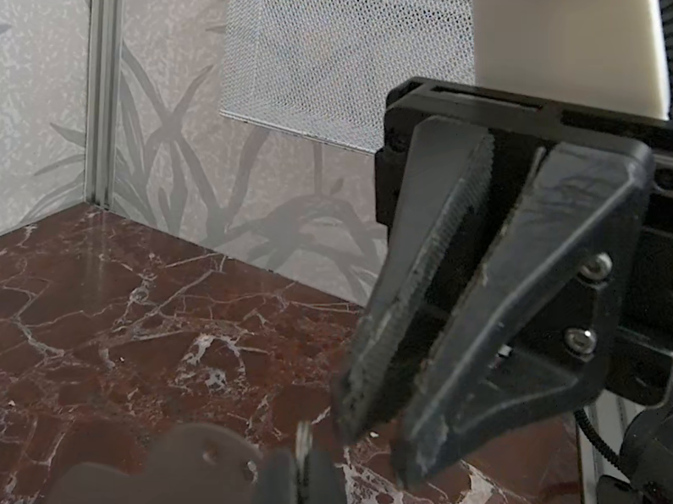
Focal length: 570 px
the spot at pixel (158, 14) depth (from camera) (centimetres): 78.5
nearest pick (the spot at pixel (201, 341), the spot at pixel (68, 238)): spot at pixel (201, 341)
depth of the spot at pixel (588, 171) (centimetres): 13.6
